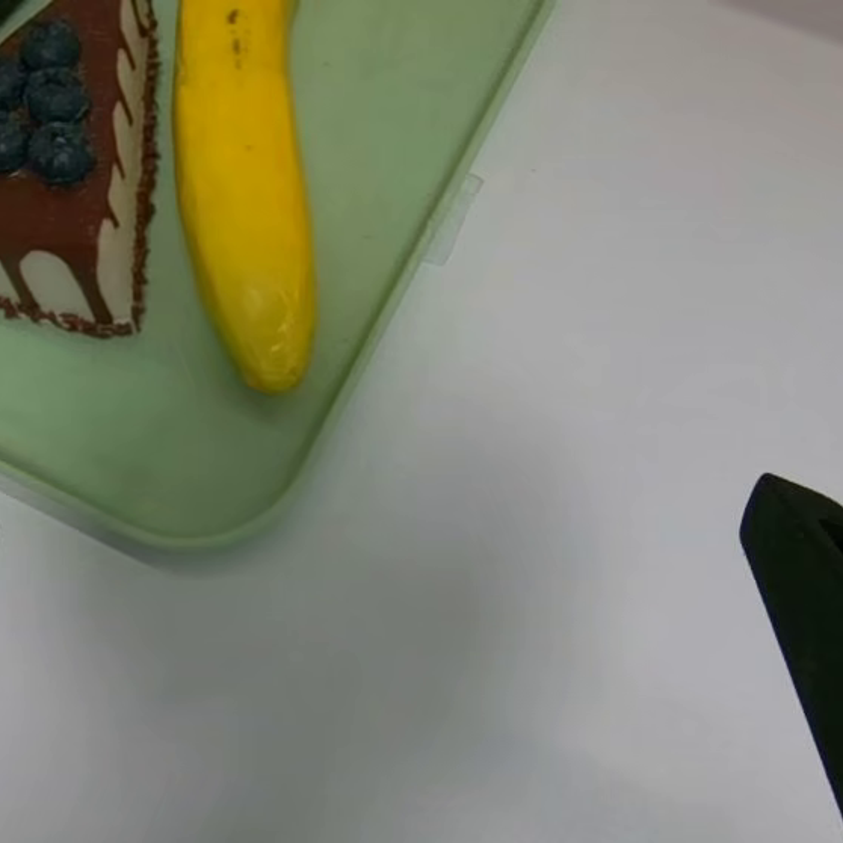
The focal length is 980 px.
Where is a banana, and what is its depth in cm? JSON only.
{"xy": [234, 130], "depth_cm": 24.8}
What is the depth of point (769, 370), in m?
0.265
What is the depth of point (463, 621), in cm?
25.5
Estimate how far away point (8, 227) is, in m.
0.240
